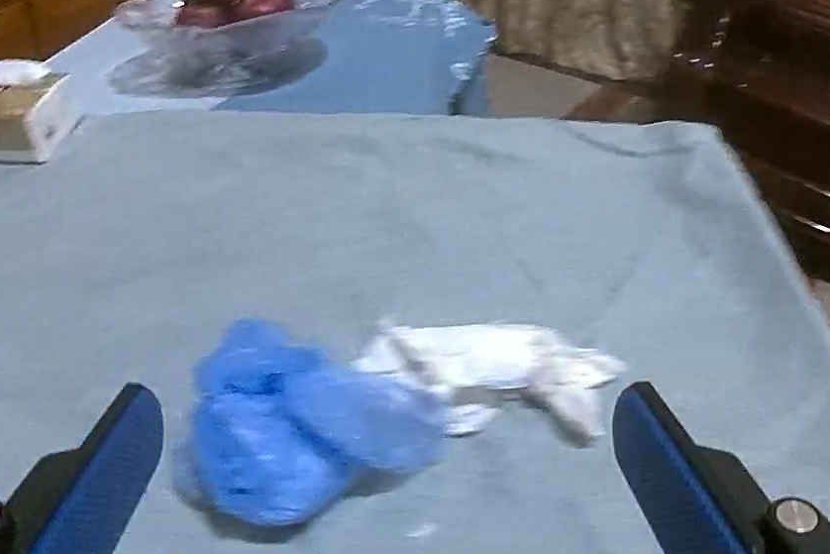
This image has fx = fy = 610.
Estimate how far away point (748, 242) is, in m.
0.352
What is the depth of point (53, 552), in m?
0.066
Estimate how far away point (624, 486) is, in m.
0.239
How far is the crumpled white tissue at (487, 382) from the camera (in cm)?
28.4
